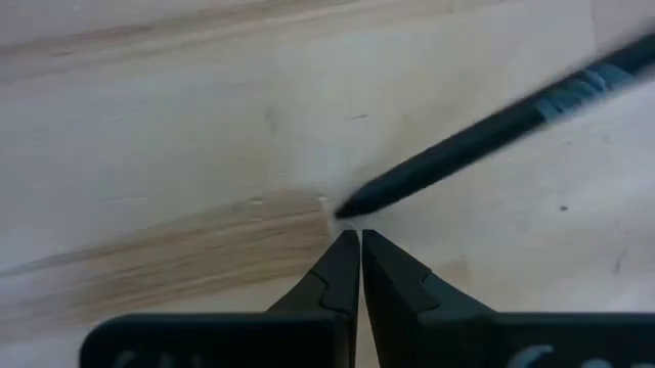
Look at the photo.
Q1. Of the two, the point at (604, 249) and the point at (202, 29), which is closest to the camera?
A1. point at (202, 29)

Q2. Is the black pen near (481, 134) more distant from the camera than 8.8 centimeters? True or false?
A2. true

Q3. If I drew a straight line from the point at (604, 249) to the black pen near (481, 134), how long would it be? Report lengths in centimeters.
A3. 9.6

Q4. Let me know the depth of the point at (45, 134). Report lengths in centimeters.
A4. 9.1

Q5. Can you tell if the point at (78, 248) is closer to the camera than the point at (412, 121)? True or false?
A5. true

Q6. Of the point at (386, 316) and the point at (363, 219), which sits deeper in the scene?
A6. point at (363, 219)

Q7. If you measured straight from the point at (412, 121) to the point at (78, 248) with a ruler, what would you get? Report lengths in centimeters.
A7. 11.6

